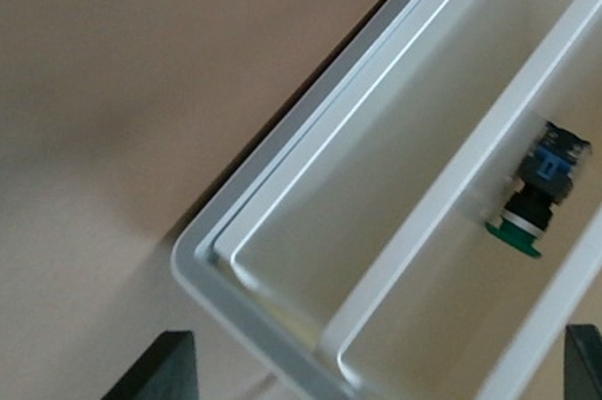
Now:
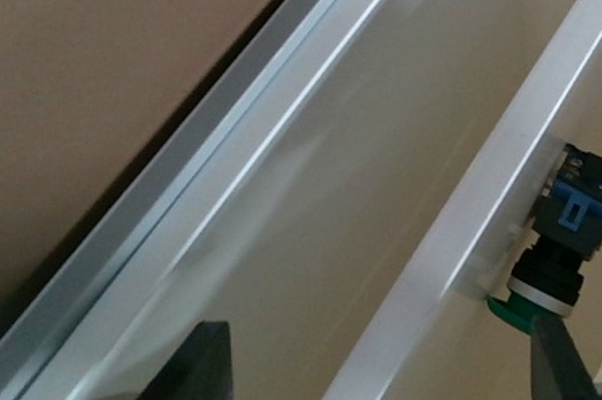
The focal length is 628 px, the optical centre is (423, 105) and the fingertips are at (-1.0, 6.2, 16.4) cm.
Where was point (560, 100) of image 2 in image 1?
[529, 98]
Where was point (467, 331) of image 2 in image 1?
[470, 244]
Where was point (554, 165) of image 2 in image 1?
[538, 135]
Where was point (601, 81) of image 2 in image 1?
[573, 80]
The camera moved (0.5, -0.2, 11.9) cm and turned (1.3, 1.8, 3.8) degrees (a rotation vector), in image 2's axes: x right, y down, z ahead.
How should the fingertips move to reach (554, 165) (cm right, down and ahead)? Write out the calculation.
Match in image 1: (538, 135)
Lens distortion: small
Corrected for the turn = (538, 135) rotated by (-1.3, -1.8, -3.8) degrees = (520, 142)
Parallax in x = 520 - 554 = -34 px
Pixels from centre = 520 - 423 = 97 px
Depth = (focal length · move right - pixels from centre · move ahead) / parallax = (628 · 0.5 - 97 · 11.9) / (-34) = (314 - 1154.3) / (-34) = -840.3 / (-34) = 24.7 cm
Right of the camera = (x - centre x) · depth / focal length = (554 - 423) · 24.7 / 628 = 5.2 cm
Down from the camera = (y - centre y) · depth / focal length = (165 - 105) · 24.7 / 628 = 2.4 cm
From the fingertips = (right, down, depth) - fingertips = (5.2, 2.4, 24.7) - (-1.0, 6.2, 16.4) = (6.2, -3.8, 8.3) cm
Would closing now pinch that exact spot? no
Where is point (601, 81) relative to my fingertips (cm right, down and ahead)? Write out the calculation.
Match in image 1: (573, 80)
Lens distortion: small
Corrected for the turn = (573, 80) rotated by (-1.3, -1.8, -3.8) degrees = (551, 85)
Parallax in x = 551 - 601 = -50 px
Pixels from centre = 551 - 423 = 128 px
Depth = (focal length · move right - pixels from centre · move ahead) / parallax = (628 · 0.5 - 128 · 11.9) / (-50) = (314 - 1523.2) / (-50) = -1209.2 / (-50) = 24.2 cm
Right of the camera = (x - centre x) · depth / focal length = (601 - 423) · 24.2 / 628 = 6.9 cm
Down from the camera = (y - centre y) · depth / focal length = (81 - 105) · 24.2 / 628 = -0.9 cm
From the fingertips = (right, down, depth) - fingertips = (6.9, -0.9, 24.2) - (-1.0, 6.2, 16.4) = (7.9, -7.1, 7.8) cm
Would closing now pinch that exact spot? no
